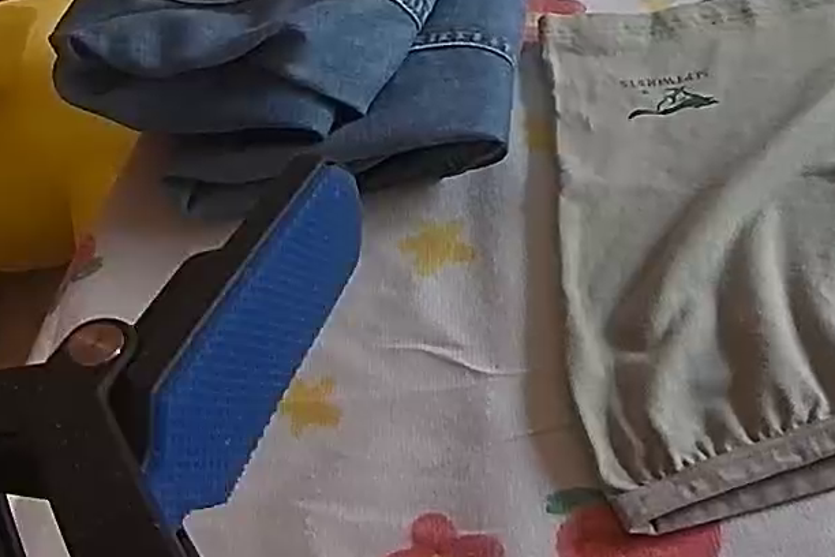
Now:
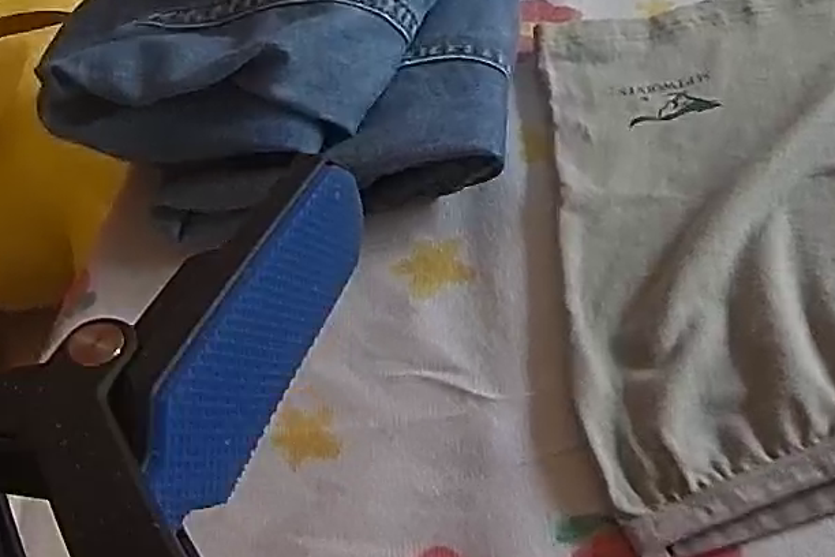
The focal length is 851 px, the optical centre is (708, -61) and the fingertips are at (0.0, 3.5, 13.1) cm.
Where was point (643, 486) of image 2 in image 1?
[631, 462]
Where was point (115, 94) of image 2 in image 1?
[132, 67]
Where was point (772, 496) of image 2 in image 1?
[753, 476]
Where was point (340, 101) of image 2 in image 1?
[353, 82]
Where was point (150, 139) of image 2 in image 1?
[164, 111]
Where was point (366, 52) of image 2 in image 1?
[380, 36]
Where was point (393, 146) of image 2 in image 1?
[402, 128]
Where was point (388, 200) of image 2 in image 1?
[394, 177]
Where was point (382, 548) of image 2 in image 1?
[380, 513]
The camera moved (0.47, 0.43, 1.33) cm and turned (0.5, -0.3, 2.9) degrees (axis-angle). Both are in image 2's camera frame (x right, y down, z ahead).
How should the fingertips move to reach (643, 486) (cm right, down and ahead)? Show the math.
Match in image 1: (631, 462)
Lens distortion: too large to triangulate
Estimated depth ≈ 20.5 cm
Right of the camera ≈ -1.9 cm
Down from the camera ≈ 15.5 cm
From the fingertips = (right, down, depth) - fingertips = (-1.9, 15.5, 20.5) - (0.0, 3.5, 13.1) = (-1.9, 12.0, 7.4) cm
Would closing now pinch that exact spot? no
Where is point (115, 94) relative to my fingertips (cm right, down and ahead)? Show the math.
Match in image 1: (132, 67)
Lens distortion: too large to triangulate
Estimated depth ≈ 25.5 cm
Right of the camera ≈ -22.0 cm
Down from the camera ≈ 5.8 cm
From the fingertips = (right, down, depth) - fingertips = (-22.0, 5.8, 25.5) - (0.0, 3.5, 13.1) = (-22.0, 2.3, 12.4) cm
Would closing now pinch that exact spot? no
